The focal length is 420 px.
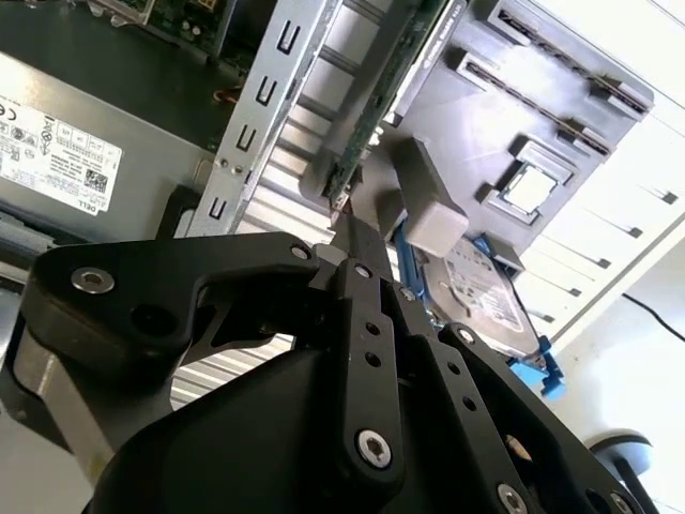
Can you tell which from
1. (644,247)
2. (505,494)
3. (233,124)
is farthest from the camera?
(644,247)

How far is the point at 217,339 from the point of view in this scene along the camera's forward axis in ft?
0.325

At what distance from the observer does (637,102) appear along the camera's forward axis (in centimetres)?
30.7

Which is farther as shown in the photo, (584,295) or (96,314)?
(584,295)

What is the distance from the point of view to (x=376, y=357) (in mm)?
83

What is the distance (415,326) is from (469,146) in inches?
10.80

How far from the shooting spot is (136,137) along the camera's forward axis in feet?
0.647

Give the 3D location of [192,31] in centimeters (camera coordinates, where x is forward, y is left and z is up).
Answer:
(29.9, 10.6, 16.0)

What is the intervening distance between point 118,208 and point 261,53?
113mm

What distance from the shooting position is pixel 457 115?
0.334 m

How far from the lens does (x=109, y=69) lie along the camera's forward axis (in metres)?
0.220

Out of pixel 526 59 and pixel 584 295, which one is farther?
pixel 584 295

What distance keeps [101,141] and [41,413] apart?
16.0 centimetres

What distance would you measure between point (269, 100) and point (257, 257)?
0.098 metres

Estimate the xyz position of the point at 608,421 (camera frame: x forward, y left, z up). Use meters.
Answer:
(1.779, -1.134, -0.701)

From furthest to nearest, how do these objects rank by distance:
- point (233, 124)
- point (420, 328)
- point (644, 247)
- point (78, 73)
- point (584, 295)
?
point (584, 295) > point (644, 247) > point (78, 73) > point (233, 124) > point (420, 328)

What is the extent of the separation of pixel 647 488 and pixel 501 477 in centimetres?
268.0

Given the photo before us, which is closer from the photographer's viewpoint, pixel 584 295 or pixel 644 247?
pixel 644 247

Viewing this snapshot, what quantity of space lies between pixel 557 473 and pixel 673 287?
1729mm

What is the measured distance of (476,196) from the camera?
37.0cm

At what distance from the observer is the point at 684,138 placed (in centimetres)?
35.0

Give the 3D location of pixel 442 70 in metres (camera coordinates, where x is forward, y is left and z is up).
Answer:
(0.317, -0.076, 0.140)

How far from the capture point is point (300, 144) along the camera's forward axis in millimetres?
356
